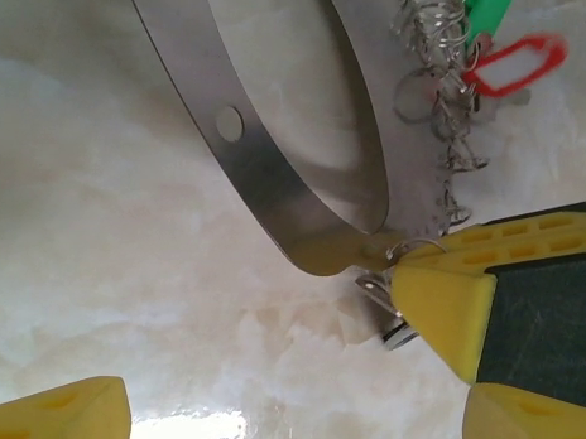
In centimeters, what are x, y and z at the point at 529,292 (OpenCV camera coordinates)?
(6.1, 1.9, 12.6)

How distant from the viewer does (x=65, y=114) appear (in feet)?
0.424

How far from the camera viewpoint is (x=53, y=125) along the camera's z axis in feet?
0.420

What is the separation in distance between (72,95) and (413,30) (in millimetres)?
132

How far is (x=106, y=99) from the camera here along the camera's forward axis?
0.135 m

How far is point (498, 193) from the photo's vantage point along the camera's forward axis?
24.5cm

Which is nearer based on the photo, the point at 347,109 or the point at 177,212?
the point at 177,212

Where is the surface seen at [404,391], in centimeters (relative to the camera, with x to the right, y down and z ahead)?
(5.1, 7.9, 22.6)

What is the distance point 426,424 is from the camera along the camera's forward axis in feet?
0.783

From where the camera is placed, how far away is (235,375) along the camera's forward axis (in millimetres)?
172

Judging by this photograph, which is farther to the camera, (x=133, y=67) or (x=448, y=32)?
(x=448, y=32)

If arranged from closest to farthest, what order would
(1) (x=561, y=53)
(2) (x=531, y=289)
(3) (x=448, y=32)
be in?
(2) (x=531, y=289), (3) (x=448, y=32), (1) (x=561, y=53)

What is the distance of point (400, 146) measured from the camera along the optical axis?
0.201 metres

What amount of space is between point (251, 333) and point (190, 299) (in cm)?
2.8

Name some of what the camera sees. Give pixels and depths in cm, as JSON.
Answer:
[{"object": "red tag", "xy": [517, 58], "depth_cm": 23.8}]

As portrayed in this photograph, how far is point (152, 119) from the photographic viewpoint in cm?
14.3

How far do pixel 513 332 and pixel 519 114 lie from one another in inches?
6.00

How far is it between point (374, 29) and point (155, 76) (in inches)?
3.42
